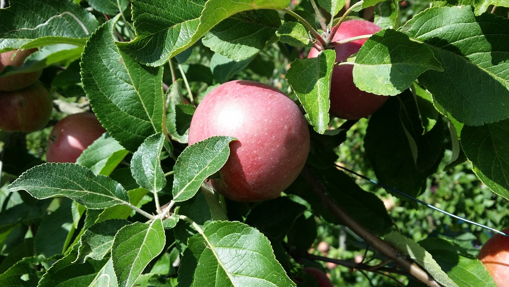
Q: distance between the ripe red apple at (256, 138) and the green leaf at (122, 90)?
Options: 100 mm | 60 mm
Answer:
100 mm
depth from camera for the ripe red apple at (256, 138)
Options: 288 mm | 626 mm | 61 mm | 132 mm
Answer:
288 mm
For this image, determine the depth of the green leaf at (122, 90).
Options: 325 mm | 1287 mm | 2560 mm | 647 mm
Answer:
325 mm
closer to camera: the point at (289, 214) or the point at (344, 99)?
Options: the point at (344, 99) | the point at (289, 214)
Answer:
the point at (344, 99)
How far into the scene is the point at (504, 126), counting from the camera?
Options: 320 mm | 153 mm
Answer:
320 mm
i need the depth for the point at (155, 172)
Options: 213 mm | 308 mm
Answer:
308 mm
